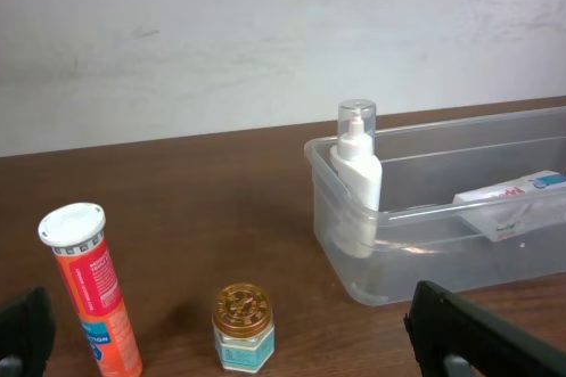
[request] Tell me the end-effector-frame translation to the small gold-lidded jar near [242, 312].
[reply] The hand-frame displacement from the fingertips to the small gold-lidded jar near [242, 312] is 6 mm right, 116 mm down and 106 mm forward.
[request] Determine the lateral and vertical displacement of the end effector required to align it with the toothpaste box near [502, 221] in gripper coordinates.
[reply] The sideways and vertical offset from the gripper's axis to the toothpaste box near [502, 221] is 189 mm right and 71 mm down.
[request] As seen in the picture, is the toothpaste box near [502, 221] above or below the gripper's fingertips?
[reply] The toothpaste box near [502, 221] appears above the gripper's fingertips in the picture.
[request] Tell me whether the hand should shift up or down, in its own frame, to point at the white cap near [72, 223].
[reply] In the gripper's own frame, pointing straight at the white cap near [72, 223] requires the gripper to move down.
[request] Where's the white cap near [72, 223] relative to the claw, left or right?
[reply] I'd say left.
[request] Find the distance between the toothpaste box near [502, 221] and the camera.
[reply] The camera is 257 mm from the toothpaste box near [502, 221].
